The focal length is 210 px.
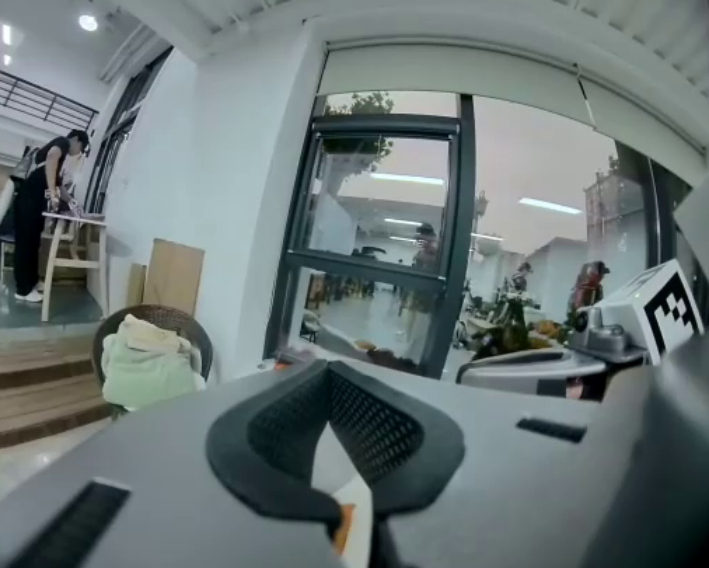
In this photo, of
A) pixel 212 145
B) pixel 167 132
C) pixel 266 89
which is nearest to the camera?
pixel 266 89

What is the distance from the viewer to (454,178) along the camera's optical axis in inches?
37.29

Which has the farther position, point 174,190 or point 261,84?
point 174,190

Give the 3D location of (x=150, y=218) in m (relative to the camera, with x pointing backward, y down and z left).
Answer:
(-1.122, -0.468, 1.540)

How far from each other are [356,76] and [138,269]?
81.60 inches

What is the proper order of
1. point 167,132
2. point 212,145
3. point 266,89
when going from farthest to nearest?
point 167,132 → point 212,145 → point 266,89

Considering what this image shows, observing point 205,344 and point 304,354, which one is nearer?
point 205,344

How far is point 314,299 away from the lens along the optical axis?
139.5 centimetres

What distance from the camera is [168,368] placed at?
2.064 ft

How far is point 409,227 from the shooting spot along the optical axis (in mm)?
1052

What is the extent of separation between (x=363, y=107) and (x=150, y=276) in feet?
6.047

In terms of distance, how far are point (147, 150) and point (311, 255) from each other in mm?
1940

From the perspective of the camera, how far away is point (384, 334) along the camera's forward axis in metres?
1.297

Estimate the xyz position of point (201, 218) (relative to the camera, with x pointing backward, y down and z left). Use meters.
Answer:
(-0.978, -0.364, 0.872)

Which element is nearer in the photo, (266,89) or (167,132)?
(266,89)

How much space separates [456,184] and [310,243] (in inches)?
33.14

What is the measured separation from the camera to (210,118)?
0.952 meters

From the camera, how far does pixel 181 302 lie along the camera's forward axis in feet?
3.336

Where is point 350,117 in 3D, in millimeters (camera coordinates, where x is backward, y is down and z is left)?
(-1014, -967, -4)

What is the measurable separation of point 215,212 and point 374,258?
2.965 feet

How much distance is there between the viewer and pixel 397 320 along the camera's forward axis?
125.9 centimetres

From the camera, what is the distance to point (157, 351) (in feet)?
2.158

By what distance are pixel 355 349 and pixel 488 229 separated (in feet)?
3.401
